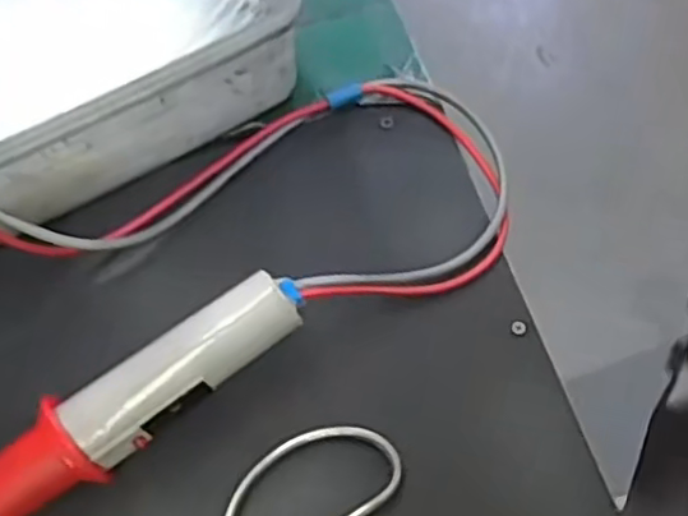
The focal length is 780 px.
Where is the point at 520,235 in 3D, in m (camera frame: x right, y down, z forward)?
(0.279, -0.033, 1.209)

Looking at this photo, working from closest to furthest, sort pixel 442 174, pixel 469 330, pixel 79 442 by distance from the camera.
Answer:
1. pixel 79 442
2. pixel 469 330
3. pixel 442 174

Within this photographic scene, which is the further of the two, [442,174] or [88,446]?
[442,174]

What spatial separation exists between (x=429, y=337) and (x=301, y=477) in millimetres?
88

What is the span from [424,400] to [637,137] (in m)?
1.00

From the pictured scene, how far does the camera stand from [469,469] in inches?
13.36

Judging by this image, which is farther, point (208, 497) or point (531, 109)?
point (531, 109)

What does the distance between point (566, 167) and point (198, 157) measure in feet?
3.04

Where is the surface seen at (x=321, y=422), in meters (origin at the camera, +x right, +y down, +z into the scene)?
(-0.010, 0.075, 0.352)

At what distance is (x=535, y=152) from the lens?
4.077ft

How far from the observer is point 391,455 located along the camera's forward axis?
13.54 inches

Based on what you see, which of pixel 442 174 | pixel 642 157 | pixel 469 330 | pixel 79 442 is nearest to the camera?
pixel 79 442

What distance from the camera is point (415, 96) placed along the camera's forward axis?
0.42 meters

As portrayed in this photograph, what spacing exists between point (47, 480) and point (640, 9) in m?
1.38

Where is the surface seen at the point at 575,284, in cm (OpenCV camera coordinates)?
(35.7, 4.1, 116.5)

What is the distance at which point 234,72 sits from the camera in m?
0.39

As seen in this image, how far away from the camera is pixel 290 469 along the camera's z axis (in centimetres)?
34.5

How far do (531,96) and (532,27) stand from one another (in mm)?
163

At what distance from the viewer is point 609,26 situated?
139.3 cm

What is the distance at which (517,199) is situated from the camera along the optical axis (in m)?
1.23

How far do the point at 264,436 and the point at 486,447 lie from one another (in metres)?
0.10

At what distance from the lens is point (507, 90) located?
1.30 metres
